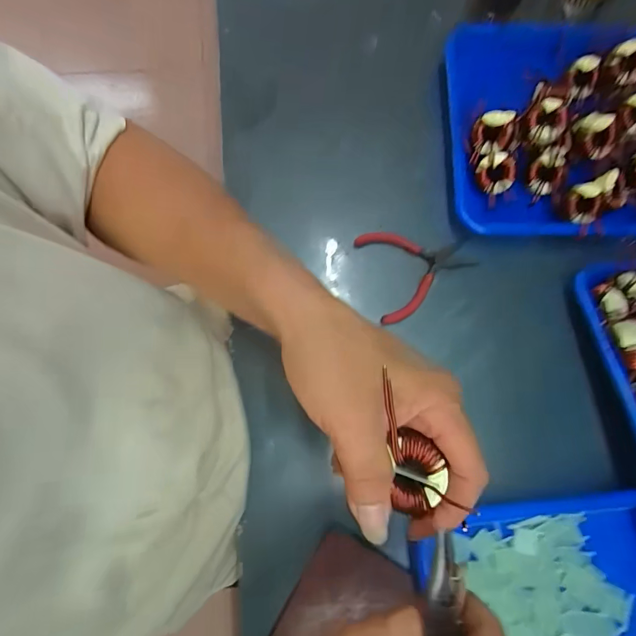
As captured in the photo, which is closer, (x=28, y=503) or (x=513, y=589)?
(x=28, y=503)

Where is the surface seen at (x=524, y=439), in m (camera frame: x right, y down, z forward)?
(0.205, 0.120, 0.400)

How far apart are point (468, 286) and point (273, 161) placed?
34.4 centimetres

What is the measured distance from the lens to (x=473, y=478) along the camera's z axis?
0.649 feet

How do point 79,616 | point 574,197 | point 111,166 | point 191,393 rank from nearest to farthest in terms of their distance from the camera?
point 79,616, point 111,166, point 191,393, point 574,197

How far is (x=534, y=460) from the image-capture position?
0.394m

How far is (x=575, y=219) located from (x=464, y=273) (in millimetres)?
118

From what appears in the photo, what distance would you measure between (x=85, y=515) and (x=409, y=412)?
7.92 inches

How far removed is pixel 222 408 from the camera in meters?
0.347

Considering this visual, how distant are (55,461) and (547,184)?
48.1cm

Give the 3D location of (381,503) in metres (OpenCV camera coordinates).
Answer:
(0.032, 0.092, 0.201)

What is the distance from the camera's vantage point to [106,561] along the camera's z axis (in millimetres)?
253

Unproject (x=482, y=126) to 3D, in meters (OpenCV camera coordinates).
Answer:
(0.167, -0.195, 0.410)

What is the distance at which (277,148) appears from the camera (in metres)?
0.585

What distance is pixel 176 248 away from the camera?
282 millimetres

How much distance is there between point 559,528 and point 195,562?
310mm

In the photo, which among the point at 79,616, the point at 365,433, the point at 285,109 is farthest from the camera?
the point at 285,109

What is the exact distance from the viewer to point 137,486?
10.98 inches

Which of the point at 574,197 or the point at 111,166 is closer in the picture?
the point at 111,166

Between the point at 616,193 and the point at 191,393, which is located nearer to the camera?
the point at 191,393

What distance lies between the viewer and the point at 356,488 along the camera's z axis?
19.9 centimetres

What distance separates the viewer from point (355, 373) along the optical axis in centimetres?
20.5

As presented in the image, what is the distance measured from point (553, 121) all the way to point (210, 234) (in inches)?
14.32
